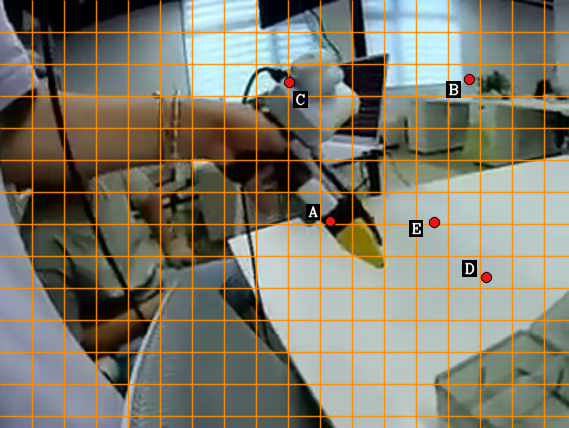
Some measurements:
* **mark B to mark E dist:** 204.3 in
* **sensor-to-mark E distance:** 28.3 in
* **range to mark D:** 19.5 in
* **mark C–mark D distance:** 15.1 in
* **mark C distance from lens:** 13.3 in
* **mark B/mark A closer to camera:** Mark A
